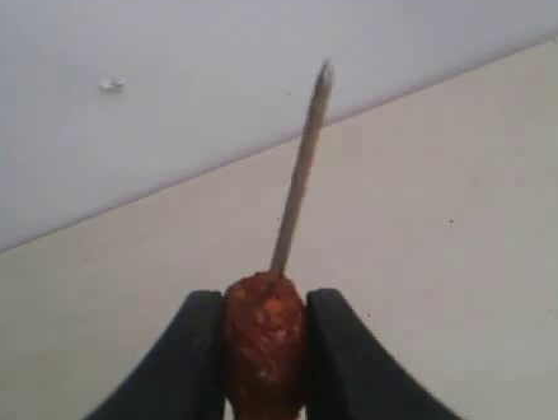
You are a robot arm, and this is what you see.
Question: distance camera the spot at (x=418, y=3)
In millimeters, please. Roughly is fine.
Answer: Maybe 338 millimetres.

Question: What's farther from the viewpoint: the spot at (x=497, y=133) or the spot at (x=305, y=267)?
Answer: It would be the spot at (x=305, y=267).

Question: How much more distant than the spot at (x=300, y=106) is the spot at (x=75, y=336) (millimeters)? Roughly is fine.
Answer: Looks like 132 millimetres.

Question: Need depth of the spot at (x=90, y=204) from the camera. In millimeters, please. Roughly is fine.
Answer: Roughly 599 millimetres.

